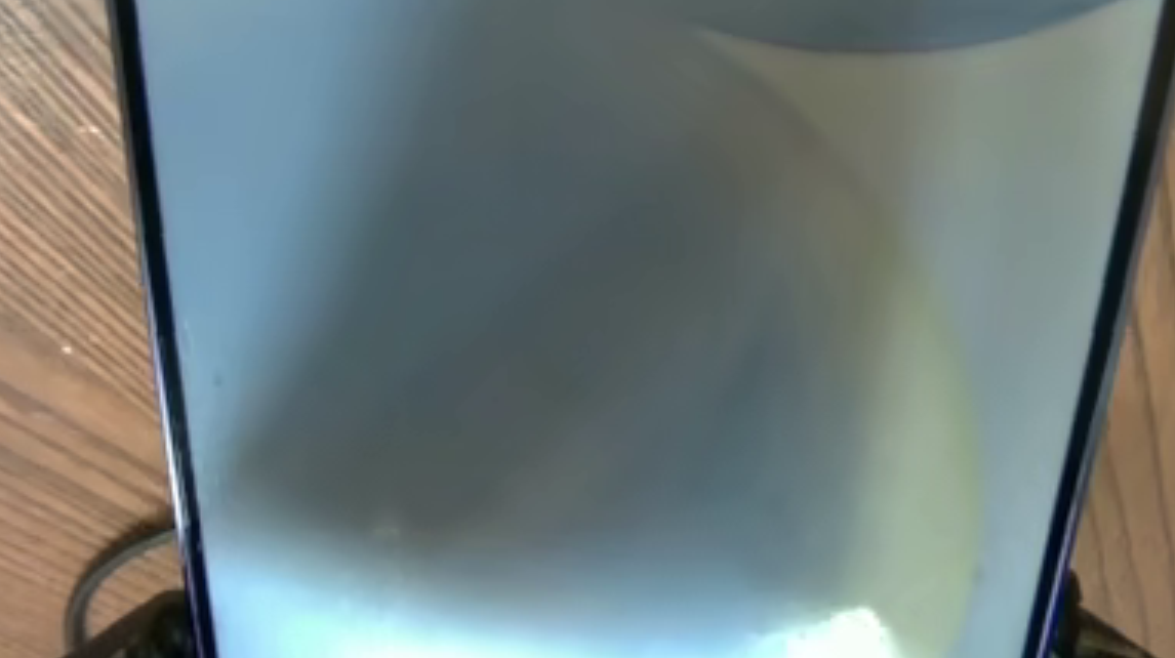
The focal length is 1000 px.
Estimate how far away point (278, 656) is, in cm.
8.3
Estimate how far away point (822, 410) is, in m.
0.073
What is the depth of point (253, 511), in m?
0.078
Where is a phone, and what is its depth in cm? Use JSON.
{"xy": [650, 38], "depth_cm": 6.3}
